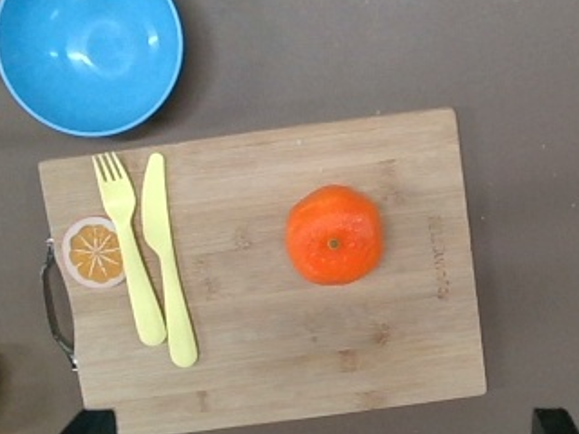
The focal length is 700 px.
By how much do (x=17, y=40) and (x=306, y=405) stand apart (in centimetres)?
35.8

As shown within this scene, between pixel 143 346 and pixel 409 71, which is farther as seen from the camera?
pixel 143 346

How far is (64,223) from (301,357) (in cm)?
21.6

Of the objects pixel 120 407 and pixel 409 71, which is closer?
pixel 409 71

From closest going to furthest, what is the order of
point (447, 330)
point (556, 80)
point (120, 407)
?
point (556, 80) → point (447, 330) → point (120, 407)

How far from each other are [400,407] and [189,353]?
0.589 feet

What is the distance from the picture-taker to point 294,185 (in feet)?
1.809

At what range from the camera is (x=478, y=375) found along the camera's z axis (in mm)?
567

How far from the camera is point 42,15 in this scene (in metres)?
0.528

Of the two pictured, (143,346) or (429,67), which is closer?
(429,67)

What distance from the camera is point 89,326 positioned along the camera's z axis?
0.592 metres

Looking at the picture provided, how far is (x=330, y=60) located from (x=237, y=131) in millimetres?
92

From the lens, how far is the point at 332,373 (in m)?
0.579

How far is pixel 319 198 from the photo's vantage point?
0.511 m

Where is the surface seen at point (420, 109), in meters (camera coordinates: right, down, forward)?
(0.104, -0.085, 0.542)

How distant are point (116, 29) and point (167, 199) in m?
0.136

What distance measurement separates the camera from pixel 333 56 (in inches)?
21.32

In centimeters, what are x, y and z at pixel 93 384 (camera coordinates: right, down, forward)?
(-15.7, 13.4, 60.1)

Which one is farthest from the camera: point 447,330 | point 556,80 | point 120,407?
point 120,407

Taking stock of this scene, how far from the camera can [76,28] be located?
541 mm

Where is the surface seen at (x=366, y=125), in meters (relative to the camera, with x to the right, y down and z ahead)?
(0.060, -0.071, 0.536)

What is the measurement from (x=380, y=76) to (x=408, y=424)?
0.290 m

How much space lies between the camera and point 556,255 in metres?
0.554
